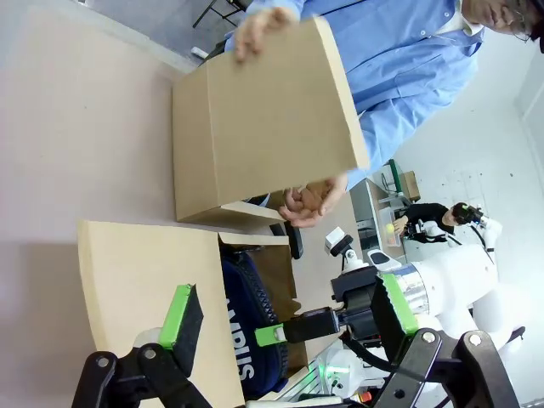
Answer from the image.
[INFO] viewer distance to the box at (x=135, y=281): 245 mm
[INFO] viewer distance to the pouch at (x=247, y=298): 398 mm
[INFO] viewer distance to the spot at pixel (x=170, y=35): 1599 mm
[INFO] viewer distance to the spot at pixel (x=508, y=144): 2615 mm
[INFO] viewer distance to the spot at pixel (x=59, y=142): 301 mm
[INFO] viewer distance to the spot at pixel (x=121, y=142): 380 mm
